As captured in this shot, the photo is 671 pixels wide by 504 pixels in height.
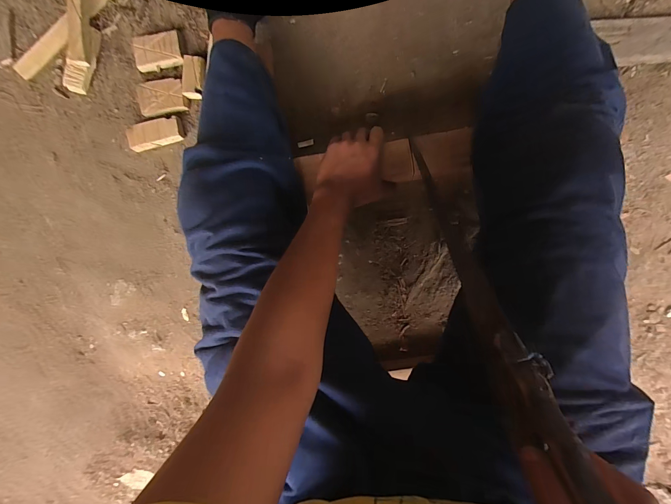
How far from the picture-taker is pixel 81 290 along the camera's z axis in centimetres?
64.0

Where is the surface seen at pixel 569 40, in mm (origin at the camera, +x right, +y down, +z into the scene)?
(267, -241, 357)

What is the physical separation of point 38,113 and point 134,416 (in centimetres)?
65.9

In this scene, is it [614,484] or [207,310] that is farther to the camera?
[207,310]

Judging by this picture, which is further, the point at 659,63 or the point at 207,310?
the point at 659,63

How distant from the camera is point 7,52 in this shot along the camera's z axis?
612 millimetres

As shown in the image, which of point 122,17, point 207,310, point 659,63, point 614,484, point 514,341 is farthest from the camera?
point 122,17

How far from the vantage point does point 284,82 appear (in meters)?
0.571

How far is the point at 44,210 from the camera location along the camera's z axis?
650 mm

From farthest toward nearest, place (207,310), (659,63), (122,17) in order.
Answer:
(122,17), (659,63), (207,310)

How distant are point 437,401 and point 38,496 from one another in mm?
939

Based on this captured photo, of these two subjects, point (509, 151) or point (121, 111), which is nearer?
point (509, 151)

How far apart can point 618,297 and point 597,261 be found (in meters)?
0.041

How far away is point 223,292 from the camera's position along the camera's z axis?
1.108 ft

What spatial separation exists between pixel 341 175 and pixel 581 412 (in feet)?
1.163

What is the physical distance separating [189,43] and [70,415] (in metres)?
0.826

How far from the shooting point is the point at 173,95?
0.586m

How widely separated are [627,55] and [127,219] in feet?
3.102

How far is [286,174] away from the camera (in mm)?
409

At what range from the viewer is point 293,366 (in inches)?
8.40

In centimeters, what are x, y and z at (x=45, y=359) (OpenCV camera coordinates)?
(-60.5, 22.3, 65.1)

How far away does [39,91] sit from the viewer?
61.6 cm

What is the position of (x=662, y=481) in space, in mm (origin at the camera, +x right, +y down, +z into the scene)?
(582, 408, 557)
